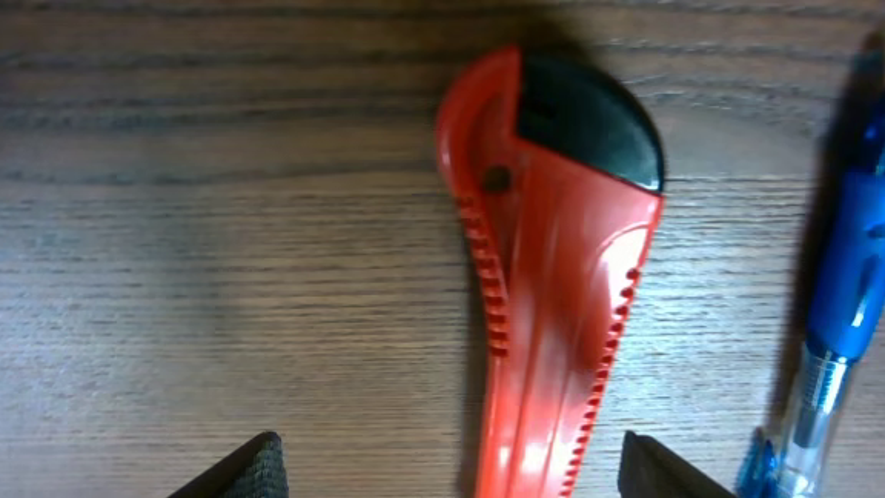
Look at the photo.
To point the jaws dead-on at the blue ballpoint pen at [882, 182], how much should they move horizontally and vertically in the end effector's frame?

Go 7.5cm to the right and 5.0cm up.

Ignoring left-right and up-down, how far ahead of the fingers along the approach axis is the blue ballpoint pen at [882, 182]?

Around 1.5cm to go.

